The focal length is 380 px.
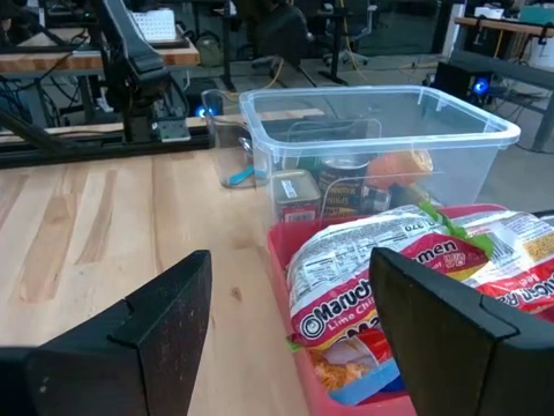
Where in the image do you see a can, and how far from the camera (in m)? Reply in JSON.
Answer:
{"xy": [341, 184], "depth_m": 0.363}

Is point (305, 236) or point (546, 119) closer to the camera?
point (305, 236)

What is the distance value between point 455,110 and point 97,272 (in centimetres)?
44.1

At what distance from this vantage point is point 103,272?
1.288 ft

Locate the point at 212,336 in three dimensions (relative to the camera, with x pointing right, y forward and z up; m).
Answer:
(-0.056, 0.327, -0.112)

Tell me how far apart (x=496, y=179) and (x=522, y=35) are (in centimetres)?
165.1

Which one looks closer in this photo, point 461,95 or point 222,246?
point 222,246

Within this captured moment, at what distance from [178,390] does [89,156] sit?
637 mm

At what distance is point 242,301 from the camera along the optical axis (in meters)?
0.366

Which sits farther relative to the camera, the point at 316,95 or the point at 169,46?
the point at 169,46

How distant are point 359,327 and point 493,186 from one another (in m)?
2.564

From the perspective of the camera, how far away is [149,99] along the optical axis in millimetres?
611

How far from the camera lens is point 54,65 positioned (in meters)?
1.501

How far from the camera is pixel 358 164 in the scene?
0.352m

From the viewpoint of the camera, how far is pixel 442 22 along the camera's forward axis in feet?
16.334

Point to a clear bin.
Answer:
(473, 127)

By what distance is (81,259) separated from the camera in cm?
41.0

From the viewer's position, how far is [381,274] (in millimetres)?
113

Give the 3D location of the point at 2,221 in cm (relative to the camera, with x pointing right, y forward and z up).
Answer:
(-35.1, 46.7, -1.7)
